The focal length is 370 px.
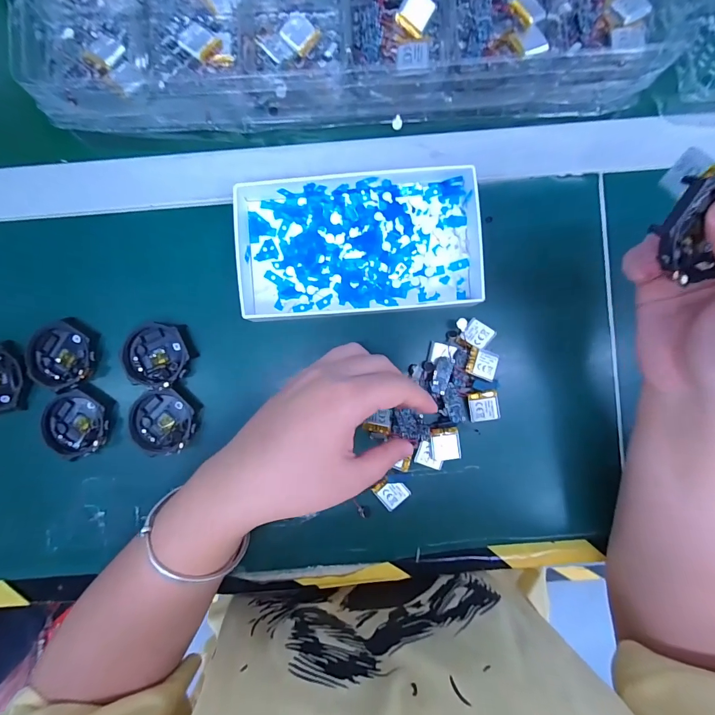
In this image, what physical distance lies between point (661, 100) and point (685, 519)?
0.30m

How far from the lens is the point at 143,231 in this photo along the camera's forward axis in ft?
1.84

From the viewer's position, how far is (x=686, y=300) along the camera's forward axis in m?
0.21

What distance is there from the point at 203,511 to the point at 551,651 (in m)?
0.21

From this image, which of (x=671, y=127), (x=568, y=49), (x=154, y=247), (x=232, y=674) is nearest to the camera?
(x=232, y=674)

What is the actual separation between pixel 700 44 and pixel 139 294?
2.234ft

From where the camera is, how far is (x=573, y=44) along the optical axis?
24.9 centimetres

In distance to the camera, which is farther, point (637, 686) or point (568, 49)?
point (568, 49)

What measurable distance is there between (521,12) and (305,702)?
0.43 m

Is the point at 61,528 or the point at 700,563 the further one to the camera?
the point at 61,528

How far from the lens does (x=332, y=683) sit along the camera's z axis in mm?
197

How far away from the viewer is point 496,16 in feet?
0.83

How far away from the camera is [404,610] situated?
25.8 cm

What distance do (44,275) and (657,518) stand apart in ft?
2.20

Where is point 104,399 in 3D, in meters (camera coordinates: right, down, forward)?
(-0.201, 0.033, 0.293)

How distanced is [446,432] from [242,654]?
7.51 inches

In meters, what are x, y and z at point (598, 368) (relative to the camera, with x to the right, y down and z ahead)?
(0.192, 0.009, 0.294)

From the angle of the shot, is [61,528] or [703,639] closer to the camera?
[703,639]

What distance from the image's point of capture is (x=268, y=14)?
0.26 m

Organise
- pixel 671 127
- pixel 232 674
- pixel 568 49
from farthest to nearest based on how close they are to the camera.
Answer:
pixel 671 127 → pixel 568 49 → pixel 232 674

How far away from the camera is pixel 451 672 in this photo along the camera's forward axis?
20.0 centimetres

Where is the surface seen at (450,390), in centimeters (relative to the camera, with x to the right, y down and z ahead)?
(7.0, 2.5, 27.8)

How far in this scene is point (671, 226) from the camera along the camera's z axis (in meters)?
0.17
